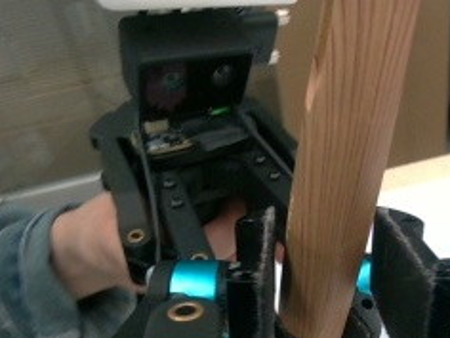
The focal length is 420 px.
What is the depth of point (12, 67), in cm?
223.2
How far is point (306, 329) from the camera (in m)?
0.10
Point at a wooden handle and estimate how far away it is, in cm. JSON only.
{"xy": [367, 25], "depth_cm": 7.1}
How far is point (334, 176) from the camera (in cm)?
8.3
